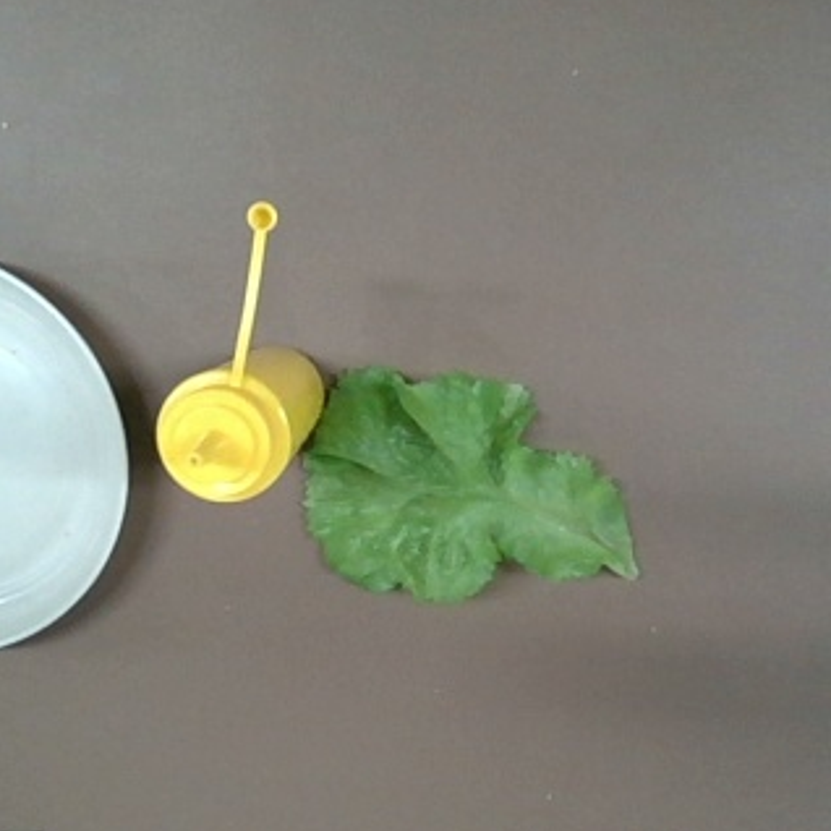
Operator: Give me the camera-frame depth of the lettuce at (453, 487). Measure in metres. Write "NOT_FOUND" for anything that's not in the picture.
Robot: Estimated at 0.490m.
